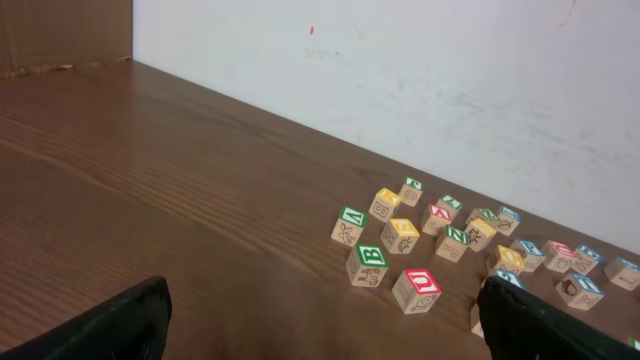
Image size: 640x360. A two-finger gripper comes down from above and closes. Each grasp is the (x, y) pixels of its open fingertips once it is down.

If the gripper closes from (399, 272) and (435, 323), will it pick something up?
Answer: Yes

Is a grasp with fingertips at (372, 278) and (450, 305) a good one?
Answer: No

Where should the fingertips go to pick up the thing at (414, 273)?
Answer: [[384, 270], [444, 322]]

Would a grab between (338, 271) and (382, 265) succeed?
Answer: Yes

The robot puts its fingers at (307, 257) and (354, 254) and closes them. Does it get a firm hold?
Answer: No

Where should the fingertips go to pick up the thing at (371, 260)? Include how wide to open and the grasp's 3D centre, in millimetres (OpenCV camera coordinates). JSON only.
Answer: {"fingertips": [[348, 247], [377, 299]], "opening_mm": 68, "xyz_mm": [41, 94, 334]}

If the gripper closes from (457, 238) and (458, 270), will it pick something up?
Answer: Yes

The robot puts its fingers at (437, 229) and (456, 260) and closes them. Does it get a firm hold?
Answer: No

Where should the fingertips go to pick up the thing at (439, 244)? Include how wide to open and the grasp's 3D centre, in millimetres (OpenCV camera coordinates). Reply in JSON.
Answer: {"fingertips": [[428, 239], [467, 257]], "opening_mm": 52, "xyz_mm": [160, 86, 413]}

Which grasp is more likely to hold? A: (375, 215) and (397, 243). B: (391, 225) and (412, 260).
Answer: B

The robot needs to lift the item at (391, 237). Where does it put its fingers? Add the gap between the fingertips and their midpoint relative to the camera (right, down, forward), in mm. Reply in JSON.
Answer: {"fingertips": [[382, 224], [411, 260]], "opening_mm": 62, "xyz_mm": [90, 74, 394]}

